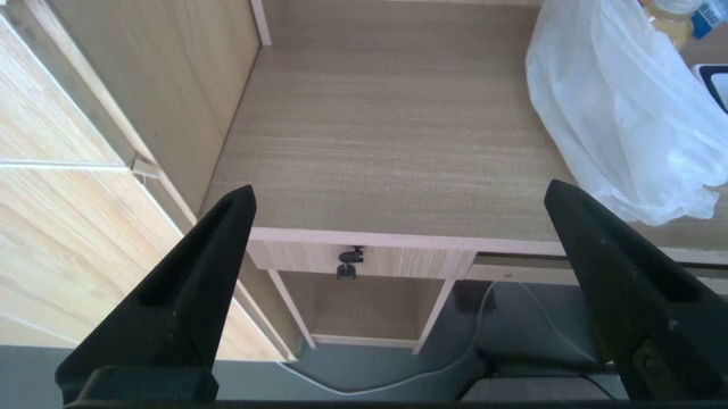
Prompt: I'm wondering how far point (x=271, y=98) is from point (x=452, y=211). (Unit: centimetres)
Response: 27.5 centimetres

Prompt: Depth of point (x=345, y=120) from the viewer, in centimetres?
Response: 46.7 centimetres

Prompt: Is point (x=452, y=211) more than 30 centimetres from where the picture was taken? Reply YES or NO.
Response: YES

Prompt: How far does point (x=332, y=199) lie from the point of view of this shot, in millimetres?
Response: 402 millimetres

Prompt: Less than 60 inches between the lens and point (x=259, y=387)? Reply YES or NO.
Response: YES

